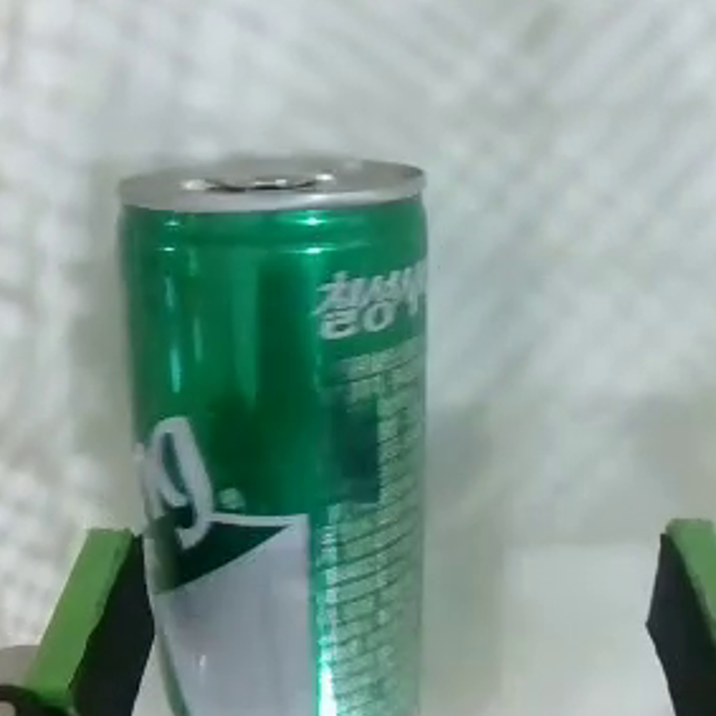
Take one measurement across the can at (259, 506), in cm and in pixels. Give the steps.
Physical span ≈ 4.6 cm
Edge pixels: (145, 506), (423, 506)
Apparent span = 423 - 145 = 278 px
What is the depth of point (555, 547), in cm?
19.6
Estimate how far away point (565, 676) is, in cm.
20.5
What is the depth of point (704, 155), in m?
0.175
